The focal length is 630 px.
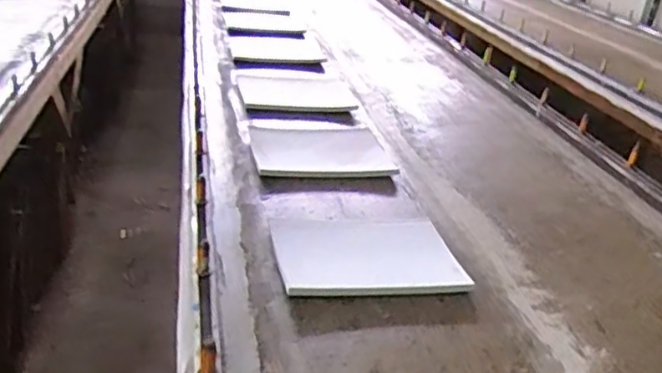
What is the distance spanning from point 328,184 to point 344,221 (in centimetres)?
14.1

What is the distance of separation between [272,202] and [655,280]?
0.617 meters

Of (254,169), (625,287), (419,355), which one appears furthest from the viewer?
(254,169)

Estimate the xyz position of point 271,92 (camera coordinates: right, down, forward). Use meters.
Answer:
(-0.165, -0.260, 1.729)

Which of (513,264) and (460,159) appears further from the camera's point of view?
(460,159)

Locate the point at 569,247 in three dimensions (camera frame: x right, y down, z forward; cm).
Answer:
(38.6, 9.9, 101.3)

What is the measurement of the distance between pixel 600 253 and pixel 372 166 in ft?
1.437

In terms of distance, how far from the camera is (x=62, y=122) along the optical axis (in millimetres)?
2074

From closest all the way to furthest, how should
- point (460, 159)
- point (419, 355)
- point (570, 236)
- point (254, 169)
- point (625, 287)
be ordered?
point (419, 355)
point (625, 287)
point (570, 236)
point (254, 169)
point (460, 159)

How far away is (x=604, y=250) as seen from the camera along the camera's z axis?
1018 millimetres

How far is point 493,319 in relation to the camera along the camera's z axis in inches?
32.82

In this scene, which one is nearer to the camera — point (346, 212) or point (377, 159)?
point (346, 212)

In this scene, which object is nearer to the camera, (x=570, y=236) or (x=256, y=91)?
(x=570, y=236)

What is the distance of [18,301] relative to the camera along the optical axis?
1742 millimetres

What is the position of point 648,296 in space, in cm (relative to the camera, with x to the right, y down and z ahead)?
(46.0, 16.0, 90.9)

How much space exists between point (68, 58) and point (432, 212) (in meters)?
1.388

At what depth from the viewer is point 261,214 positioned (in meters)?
1.031

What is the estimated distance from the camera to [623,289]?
3.028ft

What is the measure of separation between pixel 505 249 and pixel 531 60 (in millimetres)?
1668

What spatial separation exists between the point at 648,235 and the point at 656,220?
0.278ft

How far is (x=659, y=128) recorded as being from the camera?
67.65 inches

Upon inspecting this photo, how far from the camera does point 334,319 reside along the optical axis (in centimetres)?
80.5

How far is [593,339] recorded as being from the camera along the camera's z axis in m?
0.819
